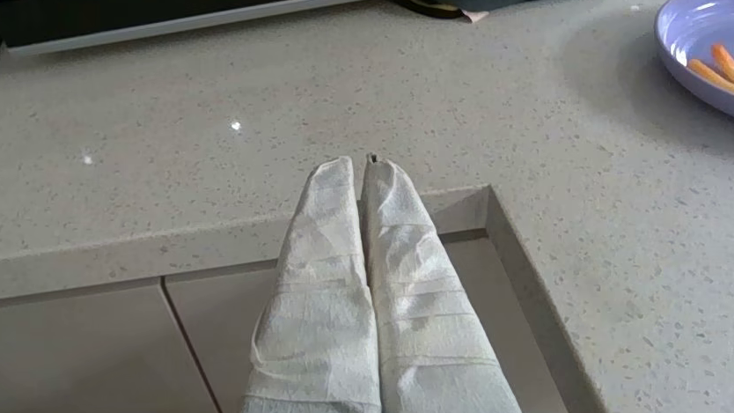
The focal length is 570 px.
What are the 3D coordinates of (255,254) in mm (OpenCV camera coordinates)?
(-69, 30, 342)

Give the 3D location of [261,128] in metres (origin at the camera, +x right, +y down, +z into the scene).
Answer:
(-0.077, -0.057, 0.405)

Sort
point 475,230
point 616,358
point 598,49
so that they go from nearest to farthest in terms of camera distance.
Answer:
point 616,358, point 475,230, point 598,49

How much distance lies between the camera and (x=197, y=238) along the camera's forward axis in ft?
1.067

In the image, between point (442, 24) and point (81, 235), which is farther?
point (442, 24)

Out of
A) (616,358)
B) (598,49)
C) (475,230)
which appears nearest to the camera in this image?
(616,358)

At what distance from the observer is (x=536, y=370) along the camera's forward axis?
34.9cm

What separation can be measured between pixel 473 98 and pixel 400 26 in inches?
4.59

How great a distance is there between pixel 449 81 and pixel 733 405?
271 millimetres

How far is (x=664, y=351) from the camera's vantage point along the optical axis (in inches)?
11.12

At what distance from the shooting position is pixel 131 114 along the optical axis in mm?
421

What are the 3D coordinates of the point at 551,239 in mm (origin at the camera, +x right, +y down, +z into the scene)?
(101, 18, 330)

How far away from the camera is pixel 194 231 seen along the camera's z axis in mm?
325

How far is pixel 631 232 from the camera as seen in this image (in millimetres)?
333

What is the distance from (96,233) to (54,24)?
0.203 meters

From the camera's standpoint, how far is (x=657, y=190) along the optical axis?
1.167 feet

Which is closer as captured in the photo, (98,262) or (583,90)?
(98,262)

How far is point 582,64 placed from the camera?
45.0 cm

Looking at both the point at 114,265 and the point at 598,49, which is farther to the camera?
the point at 598,49

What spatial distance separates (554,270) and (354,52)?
252 millimetres

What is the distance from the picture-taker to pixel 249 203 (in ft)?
1.147

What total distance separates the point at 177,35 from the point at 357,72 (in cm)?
17.9

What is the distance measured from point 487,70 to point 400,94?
0.072 m
